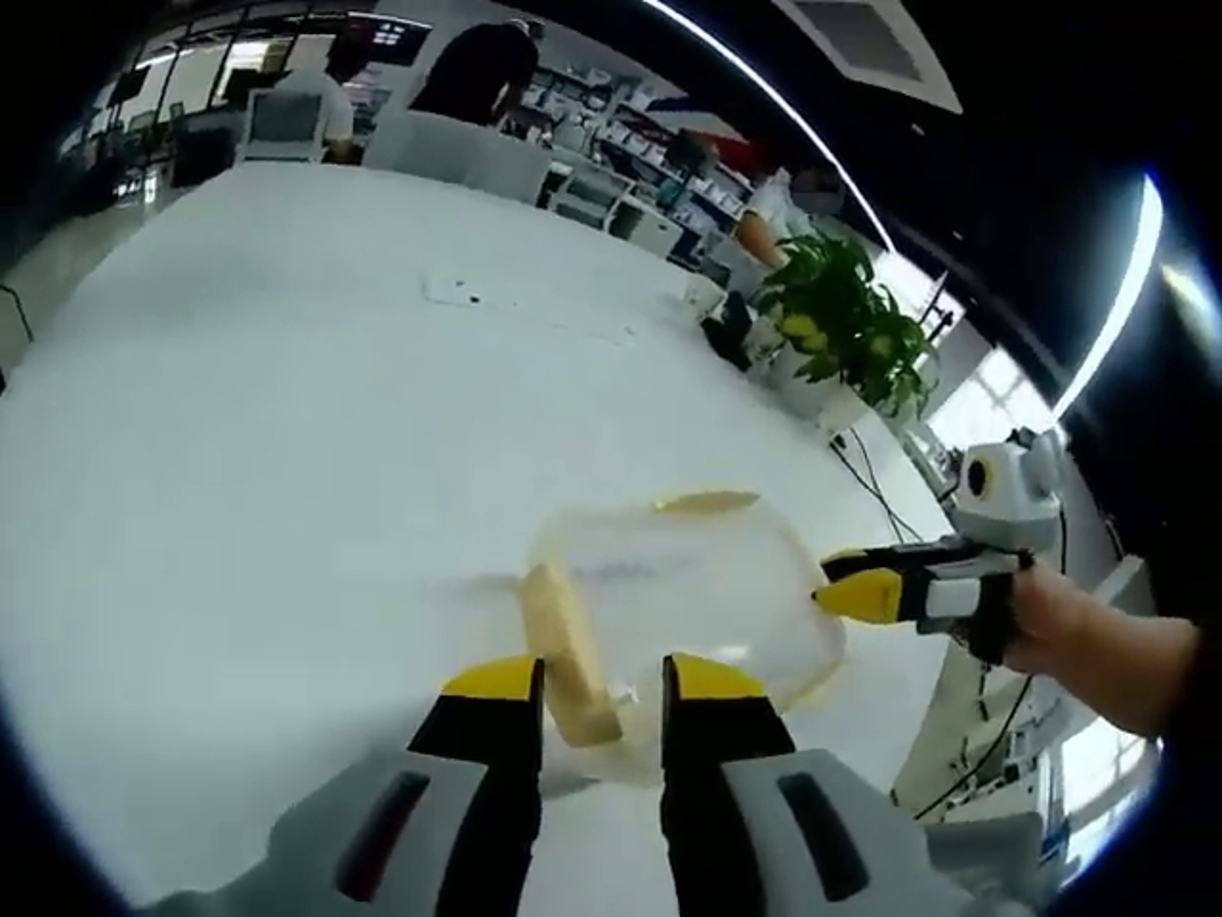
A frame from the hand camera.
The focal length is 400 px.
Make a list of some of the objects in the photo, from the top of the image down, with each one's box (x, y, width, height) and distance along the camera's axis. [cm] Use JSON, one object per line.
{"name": "gray office chair", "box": [468, 128, 86, 78], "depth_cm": 75.1}
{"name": "gray office chair", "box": [548, 162, 88, 69], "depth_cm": 247.3}
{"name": "gray office chair", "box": [626, 212, 58, 46], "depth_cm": 283.0}
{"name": "green potted plant", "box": [756, 235, 178, 181], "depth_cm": 54.5}

